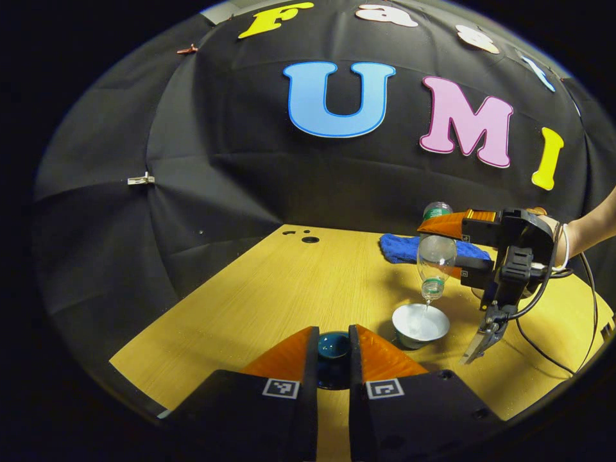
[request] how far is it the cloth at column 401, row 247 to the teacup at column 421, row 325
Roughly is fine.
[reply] Roughly 33cm
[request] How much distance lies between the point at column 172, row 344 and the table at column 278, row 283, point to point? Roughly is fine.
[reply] Roughly 25cm
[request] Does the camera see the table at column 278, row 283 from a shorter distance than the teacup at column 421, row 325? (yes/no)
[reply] No
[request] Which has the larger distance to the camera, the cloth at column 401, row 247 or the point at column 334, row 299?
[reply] The cloth at column 401, row 247
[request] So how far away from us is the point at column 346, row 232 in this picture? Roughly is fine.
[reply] Roughly 72cm
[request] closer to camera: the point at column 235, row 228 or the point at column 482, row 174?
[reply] The point at column 482, row 174
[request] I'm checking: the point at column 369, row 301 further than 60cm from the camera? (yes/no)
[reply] No
